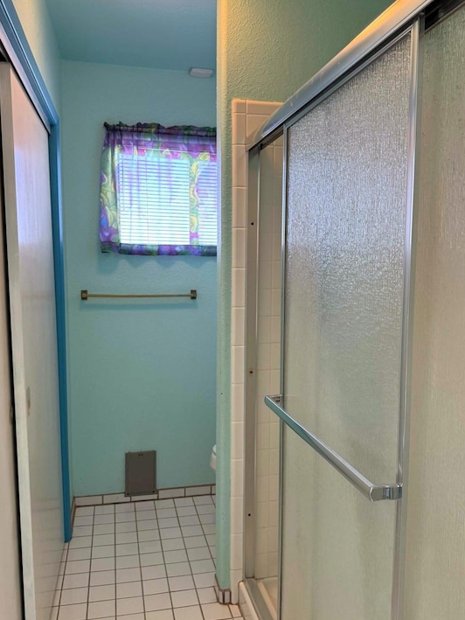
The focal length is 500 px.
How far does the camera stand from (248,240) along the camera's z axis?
1.93m

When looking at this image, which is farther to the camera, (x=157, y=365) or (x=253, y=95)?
(x=157, y=365)

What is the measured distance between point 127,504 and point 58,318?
119 cm

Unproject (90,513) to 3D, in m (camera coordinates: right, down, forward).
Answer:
(-0.79, 1.14, 2.79)

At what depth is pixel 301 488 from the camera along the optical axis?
1497mm

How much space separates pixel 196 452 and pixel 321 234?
2032 millimetres

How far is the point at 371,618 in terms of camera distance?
1.08 m

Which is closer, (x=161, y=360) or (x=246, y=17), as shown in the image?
(x=246, y=17)

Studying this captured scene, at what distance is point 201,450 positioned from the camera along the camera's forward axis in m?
3.02

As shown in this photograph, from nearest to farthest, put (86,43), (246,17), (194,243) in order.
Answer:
(246,17)
(86,43)
(194,243)

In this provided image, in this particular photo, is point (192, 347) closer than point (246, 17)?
No

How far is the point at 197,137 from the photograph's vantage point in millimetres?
2831

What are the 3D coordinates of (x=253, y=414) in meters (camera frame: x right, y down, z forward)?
(0.08, 0.41, 1.98)

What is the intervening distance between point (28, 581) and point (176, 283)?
1.70 metres

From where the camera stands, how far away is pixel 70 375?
2777mm

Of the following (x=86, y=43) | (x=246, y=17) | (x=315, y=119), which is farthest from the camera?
(x=86, y=43)

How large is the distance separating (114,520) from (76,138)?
2068mm

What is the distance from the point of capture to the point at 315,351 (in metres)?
1.38

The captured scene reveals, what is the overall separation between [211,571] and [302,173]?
1.80 meters

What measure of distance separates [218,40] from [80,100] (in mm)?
1082

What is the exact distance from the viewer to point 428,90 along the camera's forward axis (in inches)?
35.1

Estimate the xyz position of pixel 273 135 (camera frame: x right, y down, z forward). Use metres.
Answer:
(0.14, -0.59, 1.71)

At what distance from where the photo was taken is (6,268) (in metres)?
1.49
